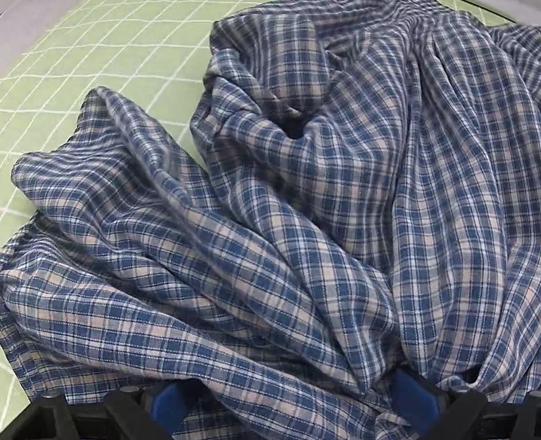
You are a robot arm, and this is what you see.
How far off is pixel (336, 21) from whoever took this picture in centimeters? Approximately 25.8 centimetres
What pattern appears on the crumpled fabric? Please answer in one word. Plaid
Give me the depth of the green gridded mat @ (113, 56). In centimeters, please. Approximately 27.8 centimetres
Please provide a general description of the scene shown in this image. A crumpled piece of blue and white fabric lies in loose folds across a light green surface marked with white lines. Dark gripper parts with blue sections are visible along the bottom edge, partly covered by the fabric. A pale grey area can be seen in the upper left corner.
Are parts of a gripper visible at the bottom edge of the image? Yes, parts of a gripper are visible there.
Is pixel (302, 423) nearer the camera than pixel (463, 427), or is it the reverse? Pixel (463, 427)
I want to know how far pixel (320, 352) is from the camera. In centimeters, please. Approximately 13.6 centimetres
